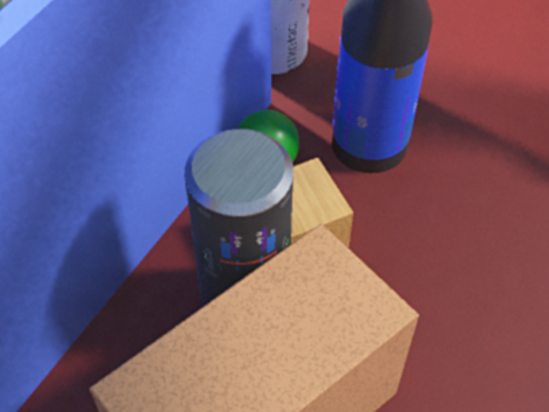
the bottle seen at (381, 55)/point (281, 184) farther from lens ... the bottle seen at (381, 55)
the box seen at (257, 385) distance to camera ... 39 cm
line length the box seen at (257, 385) to point (6, 169) ... 15 cm
point (223, 35) camera range ... 51 cm
the can seen at (238, 206) camera distance ... 40 cm
